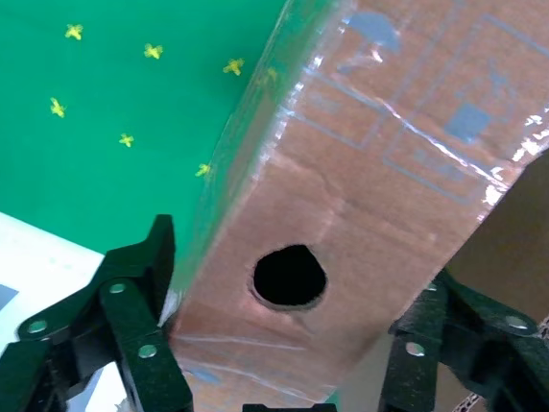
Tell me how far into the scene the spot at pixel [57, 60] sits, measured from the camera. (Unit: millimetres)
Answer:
312 millimetres
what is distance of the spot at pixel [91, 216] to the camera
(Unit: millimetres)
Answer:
378 millimetres
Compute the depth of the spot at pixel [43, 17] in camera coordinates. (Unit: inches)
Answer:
11.7 inches
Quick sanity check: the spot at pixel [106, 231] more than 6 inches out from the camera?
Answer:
yes
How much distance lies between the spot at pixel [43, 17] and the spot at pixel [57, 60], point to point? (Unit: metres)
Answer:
0.030 metres
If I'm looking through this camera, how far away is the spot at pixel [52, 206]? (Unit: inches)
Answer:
14.8 inches
